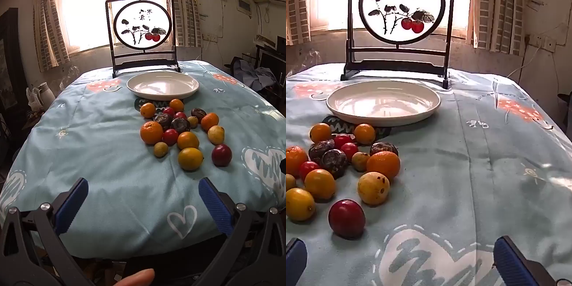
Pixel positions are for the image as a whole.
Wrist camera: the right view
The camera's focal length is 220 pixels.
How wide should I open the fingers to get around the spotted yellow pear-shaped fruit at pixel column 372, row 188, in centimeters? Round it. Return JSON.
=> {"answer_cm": 4}
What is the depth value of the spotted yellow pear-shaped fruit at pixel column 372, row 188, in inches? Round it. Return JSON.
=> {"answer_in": 10}
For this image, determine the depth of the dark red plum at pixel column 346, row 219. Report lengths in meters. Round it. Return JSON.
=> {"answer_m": 0.22}
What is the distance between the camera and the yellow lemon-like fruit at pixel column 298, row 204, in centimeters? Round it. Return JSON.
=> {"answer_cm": 23}
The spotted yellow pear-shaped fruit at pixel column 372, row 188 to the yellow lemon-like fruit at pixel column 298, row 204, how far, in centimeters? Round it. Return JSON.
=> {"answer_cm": 9}
